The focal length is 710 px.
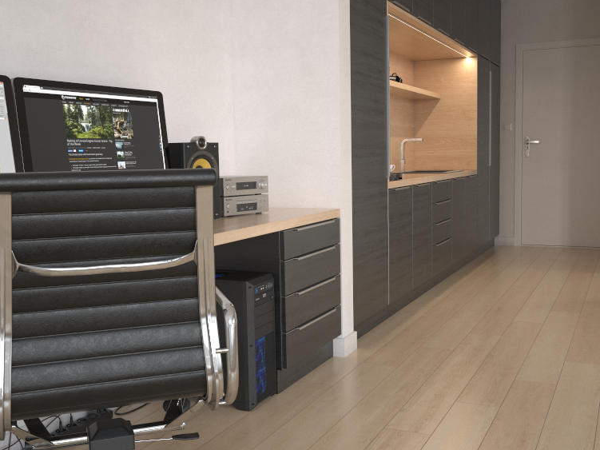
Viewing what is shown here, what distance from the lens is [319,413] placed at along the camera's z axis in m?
2.80

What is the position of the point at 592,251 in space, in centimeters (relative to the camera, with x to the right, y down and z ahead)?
(293, 26, 708)

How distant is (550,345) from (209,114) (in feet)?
6.97

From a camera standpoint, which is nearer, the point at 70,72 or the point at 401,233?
the point at 70,72

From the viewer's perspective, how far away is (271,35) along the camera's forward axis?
11.7 ft

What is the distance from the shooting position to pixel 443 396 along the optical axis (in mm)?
2961

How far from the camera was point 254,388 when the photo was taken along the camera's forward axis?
2.83 m

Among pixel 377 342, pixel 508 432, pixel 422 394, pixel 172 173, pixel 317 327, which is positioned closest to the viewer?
pixel 172 173

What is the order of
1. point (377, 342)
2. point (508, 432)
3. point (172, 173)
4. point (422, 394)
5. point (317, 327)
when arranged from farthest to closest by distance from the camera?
point (377, 342) > point (317, 327) > point (422, 394) > point (508, 432) > point (172, 173)

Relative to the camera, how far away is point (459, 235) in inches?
233

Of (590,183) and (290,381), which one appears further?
(590,183)

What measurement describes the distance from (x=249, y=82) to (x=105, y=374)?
7.56 feet

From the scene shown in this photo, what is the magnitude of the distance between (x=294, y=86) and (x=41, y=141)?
151 cm

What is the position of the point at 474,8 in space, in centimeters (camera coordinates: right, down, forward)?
(154, -191, 623)

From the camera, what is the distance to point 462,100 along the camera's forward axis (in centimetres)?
650

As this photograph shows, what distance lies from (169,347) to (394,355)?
2.09 m

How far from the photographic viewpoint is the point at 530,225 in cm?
754

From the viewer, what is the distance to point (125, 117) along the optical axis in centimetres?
270

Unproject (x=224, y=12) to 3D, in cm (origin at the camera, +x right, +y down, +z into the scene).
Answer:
(-38, -108, 361)

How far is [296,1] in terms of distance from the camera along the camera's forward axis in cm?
350

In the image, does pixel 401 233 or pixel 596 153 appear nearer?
pixel 401 233

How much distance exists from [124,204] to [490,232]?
6152mm

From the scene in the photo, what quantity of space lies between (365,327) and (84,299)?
261 cm
